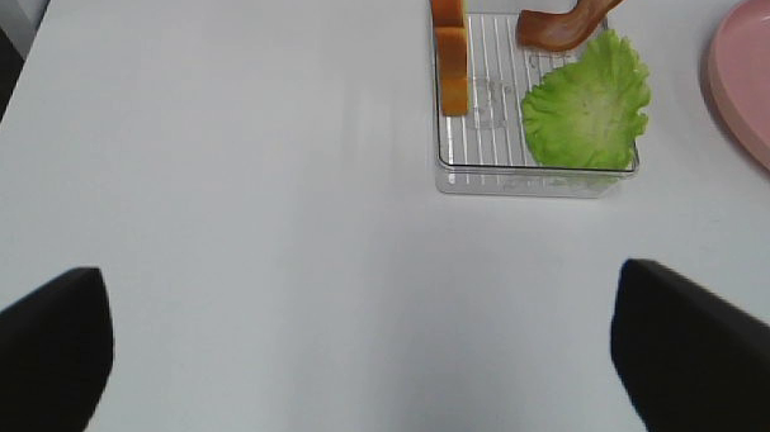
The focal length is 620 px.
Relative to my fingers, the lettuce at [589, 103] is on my right.
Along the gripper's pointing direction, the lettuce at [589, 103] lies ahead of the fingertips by 35 centimeters.
